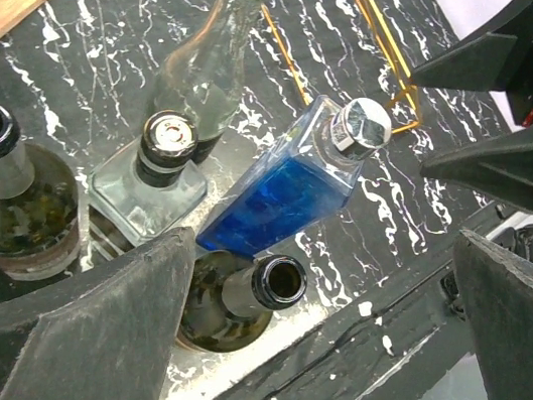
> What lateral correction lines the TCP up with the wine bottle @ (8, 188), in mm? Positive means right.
-168
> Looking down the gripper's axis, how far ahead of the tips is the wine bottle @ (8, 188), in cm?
6.2
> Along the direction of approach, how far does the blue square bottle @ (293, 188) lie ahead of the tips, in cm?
10.8
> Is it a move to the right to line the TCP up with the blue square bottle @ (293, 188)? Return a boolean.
False
